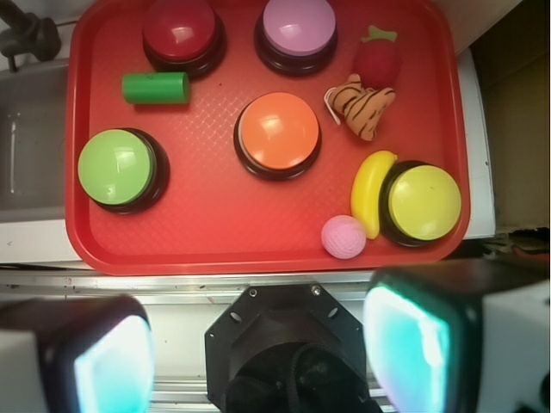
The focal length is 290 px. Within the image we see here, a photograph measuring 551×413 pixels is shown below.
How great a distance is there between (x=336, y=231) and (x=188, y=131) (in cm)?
18.4

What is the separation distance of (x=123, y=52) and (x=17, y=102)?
150 mm

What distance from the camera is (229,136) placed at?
0.980ft

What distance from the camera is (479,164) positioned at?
341 millimetres

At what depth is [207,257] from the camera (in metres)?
0.296

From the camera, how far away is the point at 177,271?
29.0 cm

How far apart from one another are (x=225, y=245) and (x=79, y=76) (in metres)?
0.241

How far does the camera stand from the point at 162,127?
0.297 metres

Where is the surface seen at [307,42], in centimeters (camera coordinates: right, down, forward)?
(4.5, -16.6, 27.4)

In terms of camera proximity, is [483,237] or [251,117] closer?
[251,117]

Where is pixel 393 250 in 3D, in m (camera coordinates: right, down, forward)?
(0.142, 0.043, 0.304)

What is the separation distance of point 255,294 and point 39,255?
0.253 meters

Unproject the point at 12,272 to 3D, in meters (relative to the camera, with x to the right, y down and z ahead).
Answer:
(-0.297, 0.074, 0.313)

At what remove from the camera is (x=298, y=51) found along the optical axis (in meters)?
0.274

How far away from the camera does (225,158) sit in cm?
29.9

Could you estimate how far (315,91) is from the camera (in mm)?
302

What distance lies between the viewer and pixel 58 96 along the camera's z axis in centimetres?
31.2

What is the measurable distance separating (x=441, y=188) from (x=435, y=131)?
0.261 ft

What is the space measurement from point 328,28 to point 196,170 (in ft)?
0.642
